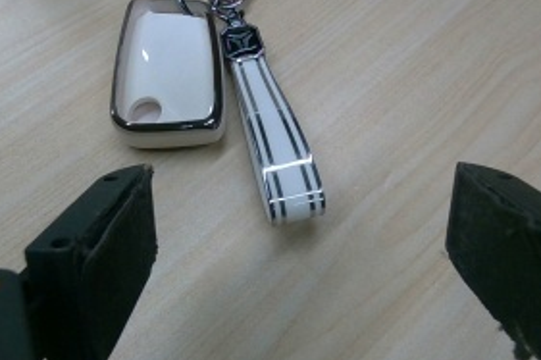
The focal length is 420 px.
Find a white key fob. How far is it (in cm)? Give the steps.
Location: (168, 85)
Edge pixels: (114, 72), (220, 72)
Size in the image = 220 - 114 = 106 px
True size ≈ 4.0 cm
Distance = focal length · true size / size in the image = 420 · 4.0 / 106 = 15.8 cm
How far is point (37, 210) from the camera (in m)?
0.145
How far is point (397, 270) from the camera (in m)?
0.138
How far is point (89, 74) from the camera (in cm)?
17.2
